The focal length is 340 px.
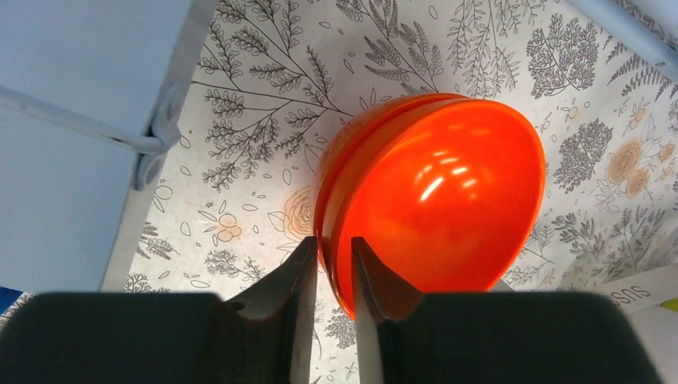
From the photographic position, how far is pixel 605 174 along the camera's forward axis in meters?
0.303

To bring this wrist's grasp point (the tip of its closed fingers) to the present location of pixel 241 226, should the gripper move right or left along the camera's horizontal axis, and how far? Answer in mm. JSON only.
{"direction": "left", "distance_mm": 55}

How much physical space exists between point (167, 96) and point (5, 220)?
0.065 metres

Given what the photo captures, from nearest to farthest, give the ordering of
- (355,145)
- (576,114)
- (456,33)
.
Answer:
(355,145)
(456,33)
(576,114)

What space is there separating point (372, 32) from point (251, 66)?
0.218ft

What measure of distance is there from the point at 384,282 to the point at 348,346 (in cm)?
21.0

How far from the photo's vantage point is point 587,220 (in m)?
0.322

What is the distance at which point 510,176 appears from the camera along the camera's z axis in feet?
0.552

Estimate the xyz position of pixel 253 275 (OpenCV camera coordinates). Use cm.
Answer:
(-5.5, 5.0, 21.7)

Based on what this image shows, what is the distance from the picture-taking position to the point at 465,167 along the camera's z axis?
180mm

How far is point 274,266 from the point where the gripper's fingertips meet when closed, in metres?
0.085

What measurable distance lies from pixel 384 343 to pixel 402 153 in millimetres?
139

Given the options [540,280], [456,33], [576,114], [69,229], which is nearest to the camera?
[69,229]

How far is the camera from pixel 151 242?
0.607 feet

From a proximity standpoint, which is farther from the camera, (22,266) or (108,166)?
(22,266)

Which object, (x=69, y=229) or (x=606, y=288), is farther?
(x=606, y=288)

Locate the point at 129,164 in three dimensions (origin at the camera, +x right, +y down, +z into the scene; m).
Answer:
(-0.038, -0.006, 0.061)

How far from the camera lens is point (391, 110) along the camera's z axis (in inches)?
5.50

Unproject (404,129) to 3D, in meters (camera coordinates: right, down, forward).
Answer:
(0.023, -0.024, 0.125)

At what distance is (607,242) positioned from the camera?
351 mm

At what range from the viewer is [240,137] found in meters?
0.179

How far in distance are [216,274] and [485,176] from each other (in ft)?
0.536

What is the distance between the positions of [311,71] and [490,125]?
0.092m

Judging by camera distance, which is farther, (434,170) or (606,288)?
(606,288)

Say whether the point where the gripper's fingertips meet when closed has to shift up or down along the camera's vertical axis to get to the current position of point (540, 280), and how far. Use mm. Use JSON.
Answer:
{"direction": "down", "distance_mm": 65}

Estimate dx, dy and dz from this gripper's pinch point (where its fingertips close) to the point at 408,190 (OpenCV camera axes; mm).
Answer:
(39, -21, 38)

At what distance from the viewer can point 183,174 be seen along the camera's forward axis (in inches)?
6.96
